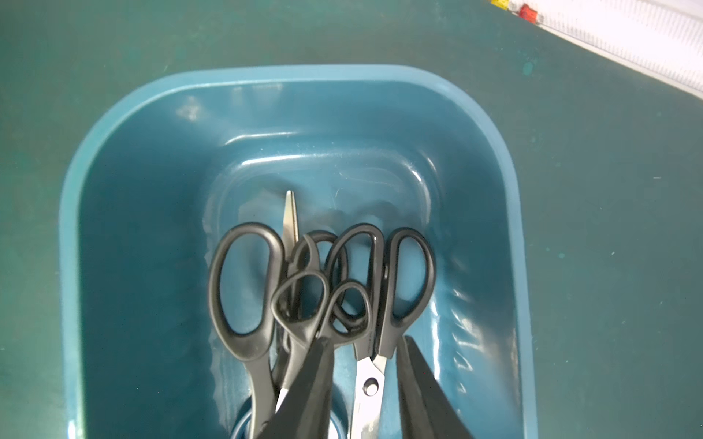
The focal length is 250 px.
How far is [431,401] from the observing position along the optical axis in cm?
6.4

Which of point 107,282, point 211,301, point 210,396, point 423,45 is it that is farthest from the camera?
point 423,45

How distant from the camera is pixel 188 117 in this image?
0.106 metres

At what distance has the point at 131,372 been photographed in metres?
0.103

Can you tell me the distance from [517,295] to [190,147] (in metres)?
0.158

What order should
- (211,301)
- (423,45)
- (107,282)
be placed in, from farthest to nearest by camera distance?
1. (423,45)
2. (211,301)
3. (107,282)

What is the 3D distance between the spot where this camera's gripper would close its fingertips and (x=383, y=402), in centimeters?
8.6

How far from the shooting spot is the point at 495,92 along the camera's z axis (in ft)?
0.561

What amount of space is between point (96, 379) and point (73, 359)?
1.2 cm

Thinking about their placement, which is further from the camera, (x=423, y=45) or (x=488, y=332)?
(x=423, y=45)

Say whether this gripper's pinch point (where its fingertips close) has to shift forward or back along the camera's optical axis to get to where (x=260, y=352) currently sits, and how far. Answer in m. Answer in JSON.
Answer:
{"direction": "forward", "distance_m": 0.023}

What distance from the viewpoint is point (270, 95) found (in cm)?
10.4

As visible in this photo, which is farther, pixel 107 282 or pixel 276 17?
pixel 276 17

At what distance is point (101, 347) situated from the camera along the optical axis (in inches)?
3.63

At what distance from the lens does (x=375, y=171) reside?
6.14 inches

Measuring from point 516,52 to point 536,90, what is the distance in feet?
0.094

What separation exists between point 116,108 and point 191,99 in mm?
25

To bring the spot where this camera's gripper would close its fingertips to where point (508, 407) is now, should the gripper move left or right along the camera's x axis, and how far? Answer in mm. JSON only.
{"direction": "right", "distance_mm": 62}

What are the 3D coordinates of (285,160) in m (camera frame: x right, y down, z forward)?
(-0.040, -0.032, 0.149)

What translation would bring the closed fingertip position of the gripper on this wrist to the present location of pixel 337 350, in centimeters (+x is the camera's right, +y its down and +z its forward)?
(-1.4, 2.6, 5.9)

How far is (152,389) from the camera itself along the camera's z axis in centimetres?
11.2

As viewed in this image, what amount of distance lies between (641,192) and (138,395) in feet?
1.054

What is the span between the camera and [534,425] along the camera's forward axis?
0.097 meters

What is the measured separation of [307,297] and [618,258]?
8.55 inches

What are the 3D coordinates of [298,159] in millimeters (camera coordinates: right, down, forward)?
(-32, -33, 150)

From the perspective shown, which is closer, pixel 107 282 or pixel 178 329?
pixel 107 282

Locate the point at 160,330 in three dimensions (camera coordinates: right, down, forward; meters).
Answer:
(-0.093, 0.051, 0.119)
